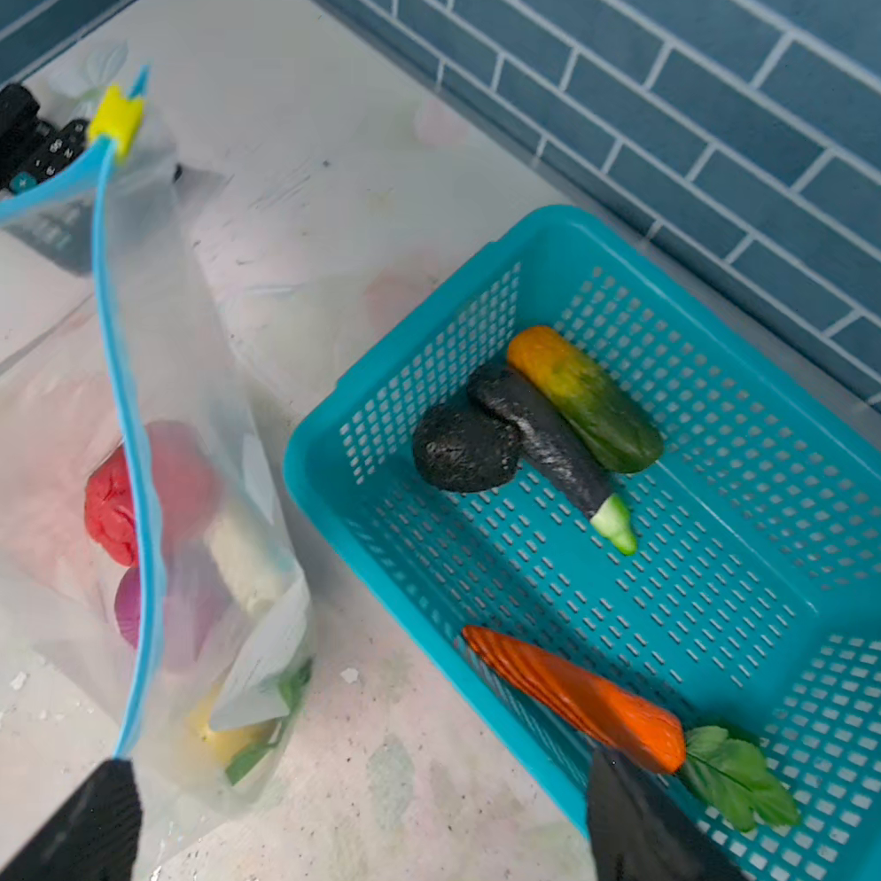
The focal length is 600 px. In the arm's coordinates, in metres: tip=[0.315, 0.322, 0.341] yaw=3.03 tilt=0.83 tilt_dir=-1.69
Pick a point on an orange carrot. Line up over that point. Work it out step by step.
Orange carrot: pixel (574, 698)
Where the gripper would land: (341, 711)
Offset right in the picture ≈ 0.146 m
Offset up in the picture ≈ 0.008 m
Picture right, in the arm's axes = (cos(yaw), sin(yaw)) = (cos(3.03), sin(3.03)) = (-0.994, 0.111)
Picture up, in the arm's axes = (-sin(yaw), cos(yaw)) = (-0.111, -0.994)
Move = offset right * picture right + offset up * picture up = 0.146 * (-0.994, 0.111) + 0.008 * (-0.111, -0.994) = (-0.146, 0.008) m
Goal = tip + move = (0.315, 0.322) + (-0.146, 0.008) = (0.169, 0.330) m
Distance to move = sqrt((-0.146)^2 + 0.008^2) = 0.146 m
Lined up before moving (within 0.02 m)? 0.146 >= 0.02, so no
